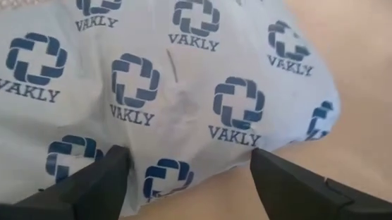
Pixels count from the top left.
the grey dotted packet at (148, 92) horizontal offset from tool tip: Left by 2 cm.
the grey dotted packet at (148, 92) up/down from approach axis (gripper frame): Up by 3 cm.
